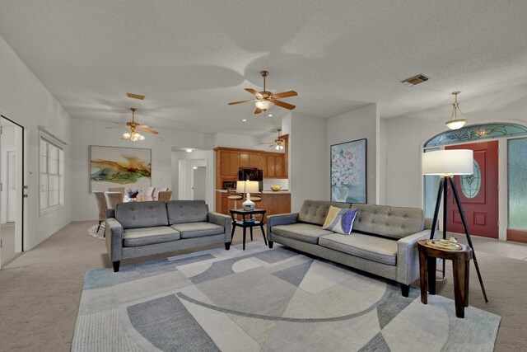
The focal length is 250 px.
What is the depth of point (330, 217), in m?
3.701
